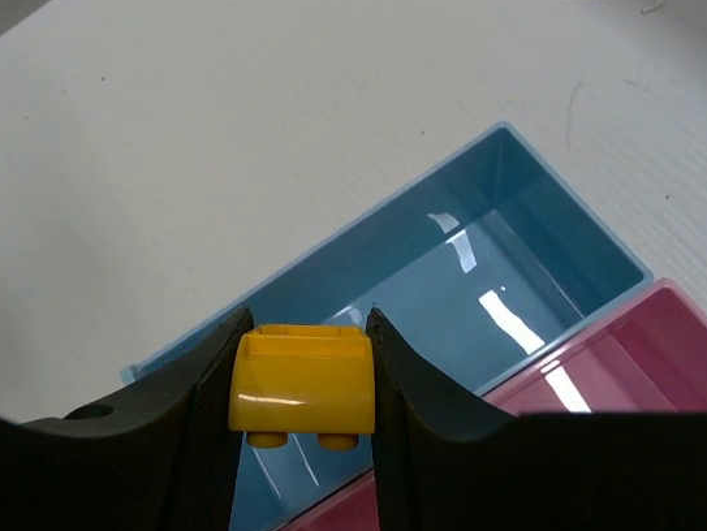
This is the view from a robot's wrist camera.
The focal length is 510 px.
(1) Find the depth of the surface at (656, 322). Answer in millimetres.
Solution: 176 millimetres
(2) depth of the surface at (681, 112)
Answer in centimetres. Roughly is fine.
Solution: 25 centimetres
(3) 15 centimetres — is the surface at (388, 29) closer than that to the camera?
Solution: no
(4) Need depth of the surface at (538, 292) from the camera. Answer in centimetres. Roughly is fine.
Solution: 23 centimetres
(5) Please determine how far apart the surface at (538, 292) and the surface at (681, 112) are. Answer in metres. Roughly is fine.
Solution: 0.12 metres
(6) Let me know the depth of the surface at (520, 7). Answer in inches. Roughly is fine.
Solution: 11 inches
